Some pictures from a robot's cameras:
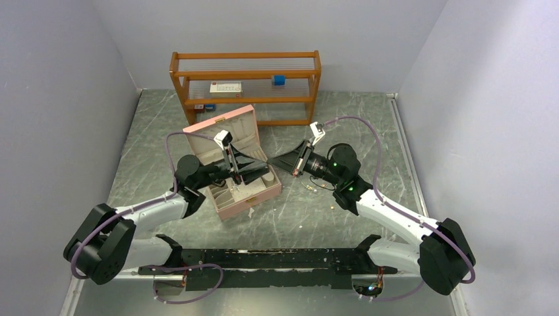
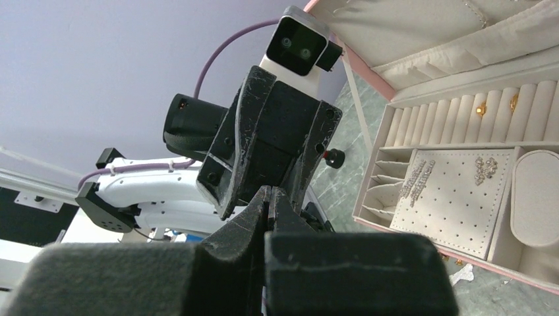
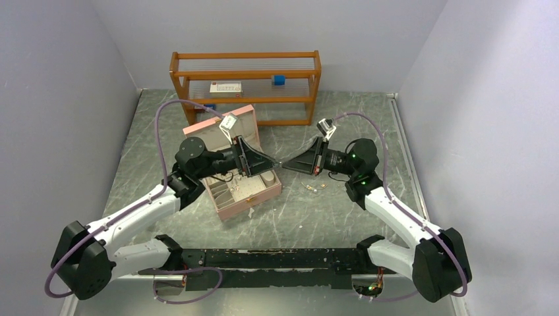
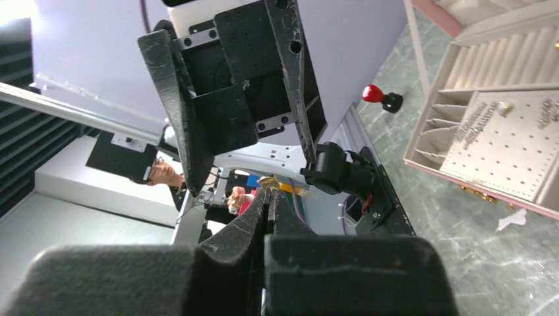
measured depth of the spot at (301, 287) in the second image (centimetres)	3.0
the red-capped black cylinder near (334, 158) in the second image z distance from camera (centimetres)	60.8
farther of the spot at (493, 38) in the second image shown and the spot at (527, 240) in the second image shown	spot at (493, 38) in the second image shown
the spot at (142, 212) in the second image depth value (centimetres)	45.7
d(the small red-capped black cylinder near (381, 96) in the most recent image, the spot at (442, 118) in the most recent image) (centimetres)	22.2
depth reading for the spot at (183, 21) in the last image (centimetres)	20.0
